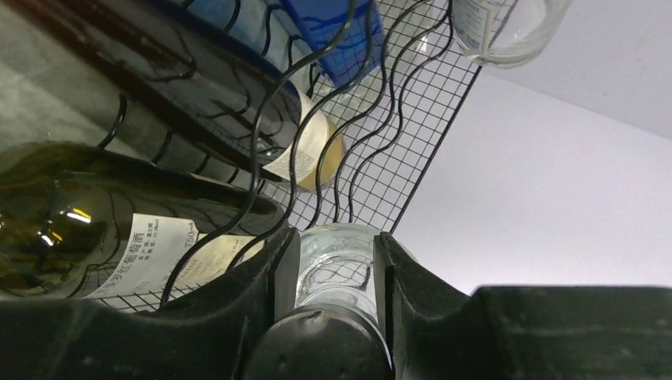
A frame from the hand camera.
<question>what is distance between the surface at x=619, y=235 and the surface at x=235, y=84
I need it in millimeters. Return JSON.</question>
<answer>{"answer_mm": 497}</answer>
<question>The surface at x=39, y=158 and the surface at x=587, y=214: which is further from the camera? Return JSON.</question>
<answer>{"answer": "surface at x=587, y=214"}</answer>
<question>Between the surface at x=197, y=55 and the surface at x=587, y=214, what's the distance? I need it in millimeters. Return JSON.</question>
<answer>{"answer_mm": 502}</answer>
